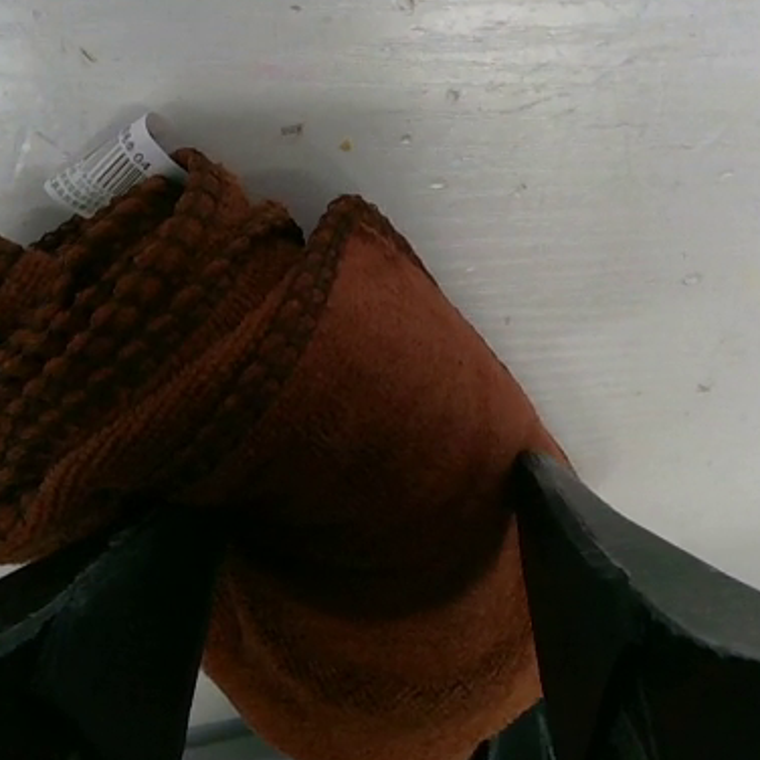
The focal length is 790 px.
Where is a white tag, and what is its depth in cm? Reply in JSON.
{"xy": [134, 158], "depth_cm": 12.8}
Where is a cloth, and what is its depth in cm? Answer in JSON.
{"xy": [180, 350], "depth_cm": 11.0}
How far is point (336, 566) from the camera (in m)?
0.13
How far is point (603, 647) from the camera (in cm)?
8.6
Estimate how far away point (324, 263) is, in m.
0.12
